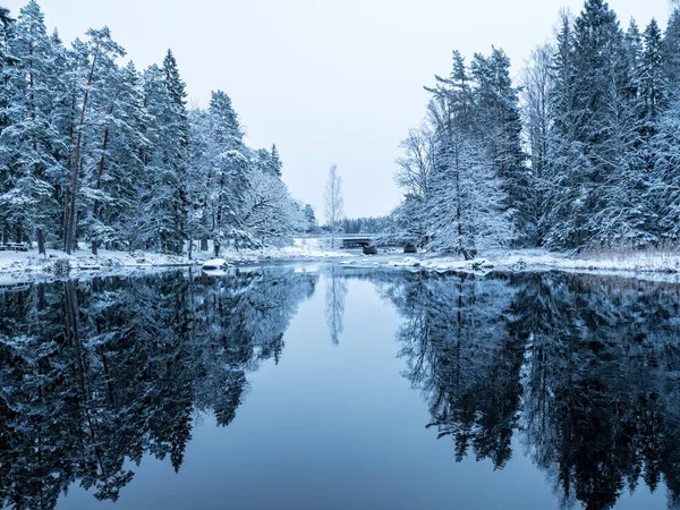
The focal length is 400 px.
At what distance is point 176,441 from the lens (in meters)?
4.16

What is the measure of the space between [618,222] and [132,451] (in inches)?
1163

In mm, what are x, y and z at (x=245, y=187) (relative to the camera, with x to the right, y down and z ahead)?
(-9862, -7028, 41688)

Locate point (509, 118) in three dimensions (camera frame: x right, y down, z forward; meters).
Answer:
(15.25, -12.29, 36.00)

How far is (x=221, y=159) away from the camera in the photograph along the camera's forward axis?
38.8 m

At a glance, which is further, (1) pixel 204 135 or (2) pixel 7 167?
(1) pixel 204 135

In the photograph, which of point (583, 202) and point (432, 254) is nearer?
point (583, 202)

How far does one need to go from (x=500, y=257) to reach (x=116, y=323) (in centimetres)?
2840

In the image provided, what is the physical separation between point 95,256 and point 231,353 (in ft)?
92.4

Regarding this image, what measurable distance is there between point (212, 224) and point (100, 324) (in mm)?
31109

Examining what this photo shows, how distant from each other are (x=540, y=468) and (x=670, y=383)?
3227 millimetres

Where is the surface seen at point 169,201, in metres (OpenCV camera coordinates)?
(-15.27, -4.82, 35.81)

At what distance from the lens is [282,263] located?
38.4 metres

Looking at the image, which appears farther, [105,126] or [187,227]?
[187,227]

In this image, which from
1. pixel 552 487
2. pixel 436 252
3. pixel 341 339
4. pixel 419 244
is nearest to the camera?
pixel 552 487

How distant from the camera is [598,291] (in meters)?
14.2

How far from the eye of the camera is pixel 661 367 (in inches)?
240

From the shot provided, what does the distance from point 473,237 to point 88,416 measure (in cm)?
2732

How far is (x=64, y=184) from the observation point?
97.6ft

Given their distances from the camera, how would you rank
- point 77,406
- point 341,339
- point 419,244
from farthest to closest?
point 419,244, point 341,339, point 77,406

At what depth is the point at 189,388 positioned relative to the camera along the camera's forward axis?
5598 millimetres

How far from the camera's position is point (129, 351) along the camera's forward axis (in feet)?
24.1

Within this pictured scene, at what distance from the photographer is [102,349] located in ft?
24.4
